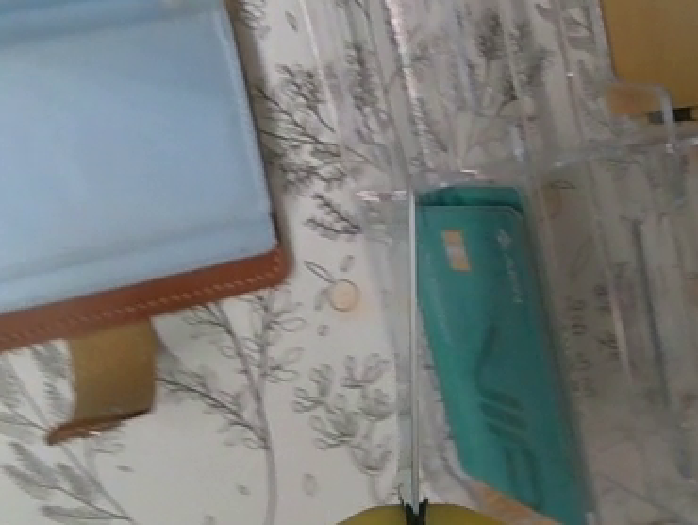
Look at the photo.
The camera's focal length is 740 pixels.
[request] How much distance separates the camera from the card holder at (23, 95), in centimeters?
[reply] 18.4cm
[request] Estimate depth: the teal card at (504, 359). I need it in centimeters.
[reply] 18.6cm
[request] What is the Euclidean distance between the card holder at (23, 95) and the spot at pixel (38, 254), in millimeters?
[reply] 39mm
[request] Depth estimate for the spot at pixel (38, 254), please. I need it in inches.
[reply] 7.5in
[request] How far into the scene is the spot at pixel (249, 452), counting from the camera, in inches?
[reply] 8.6in
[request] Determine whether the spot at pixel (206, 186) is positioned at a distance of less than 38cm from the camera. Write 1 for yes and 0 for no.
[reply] 1
